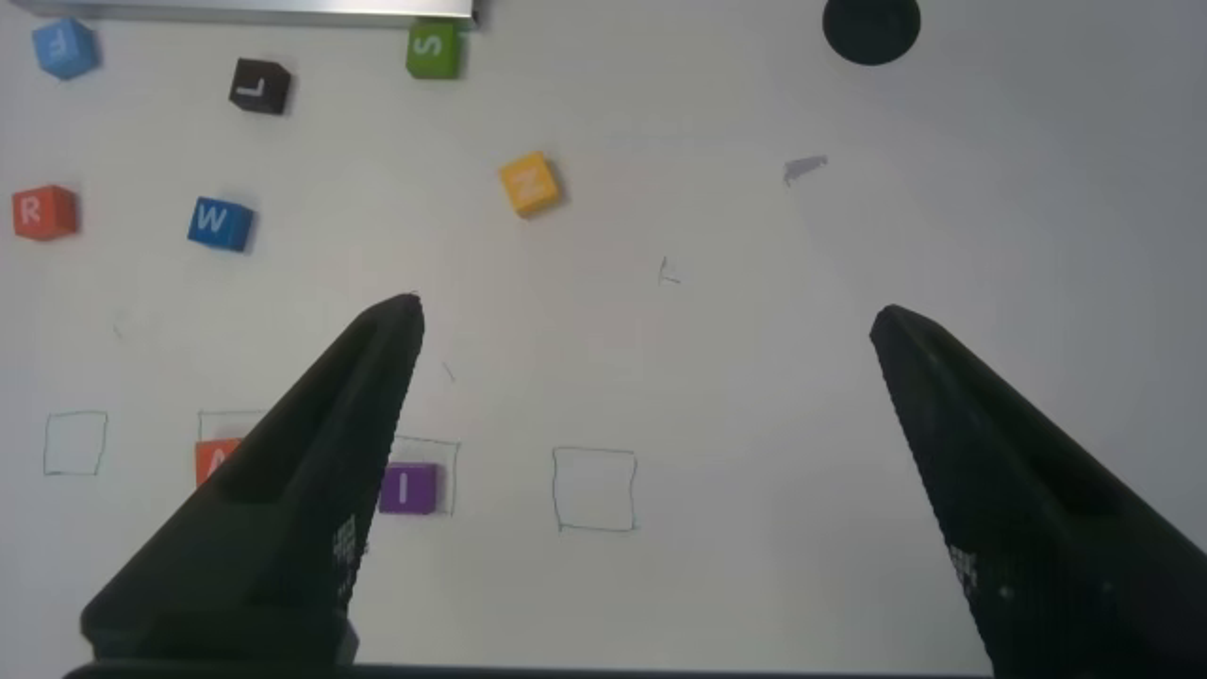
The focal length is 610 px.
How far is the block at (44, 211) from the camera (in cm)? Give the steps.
Actual size: about 3.5 cm
Endpoints: (43, 188), (46, 240)
Apparent size = sqrt((46 - 43)^2 + (240 - 188)^2) = 52 px
Depth = focal length * actual size / apparent size = 610 * 3.5 / 52 = 41.1 cm
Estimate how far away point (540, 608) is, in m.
0.36
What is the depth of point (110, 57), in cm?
42.5
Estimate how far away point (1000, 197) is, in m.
0.36
